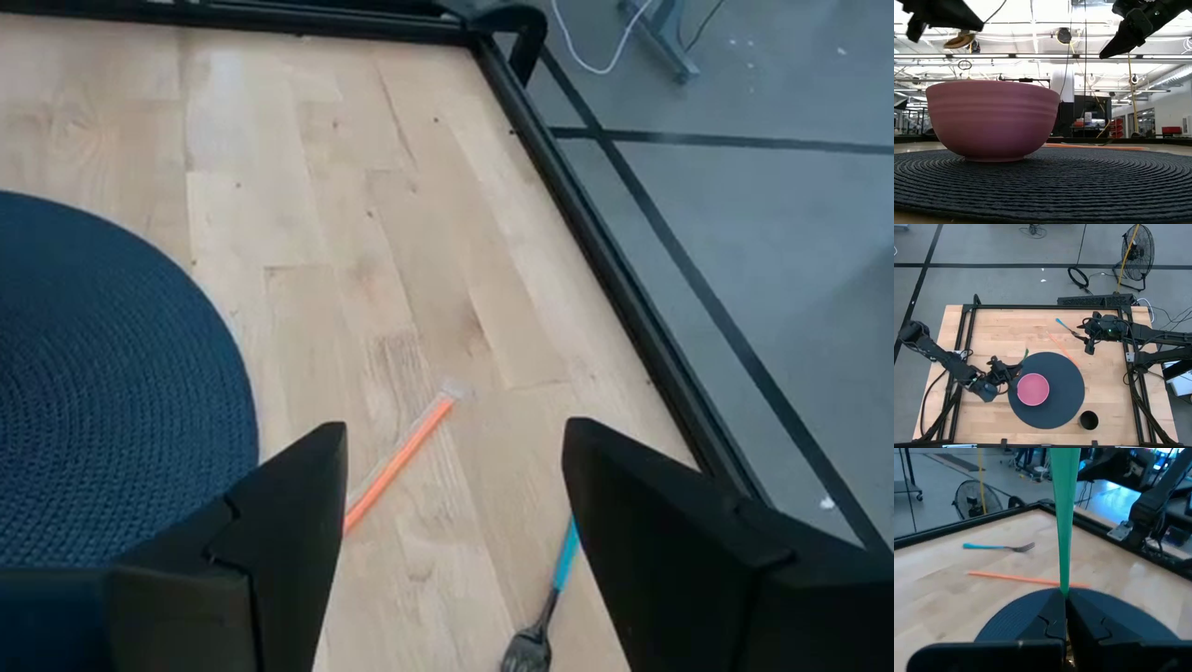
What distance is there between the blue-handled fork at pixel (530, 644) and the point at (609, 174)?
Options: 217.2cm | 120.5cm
217.2cm

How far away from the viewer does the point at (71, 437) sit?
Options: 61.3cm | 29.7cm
29.7cm

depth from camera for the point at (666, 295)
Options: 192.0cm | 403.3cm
192.0cm

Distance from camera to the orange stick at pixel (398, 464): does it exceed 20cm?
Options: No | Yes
Yes

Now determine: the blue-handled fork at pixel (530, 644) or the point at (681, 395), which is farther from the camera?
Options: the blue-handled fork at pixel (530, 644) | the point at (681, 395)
the point at (681, 395)

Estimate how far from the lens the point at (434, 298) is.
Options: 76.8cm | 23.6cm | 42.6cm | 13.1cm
42.6cm

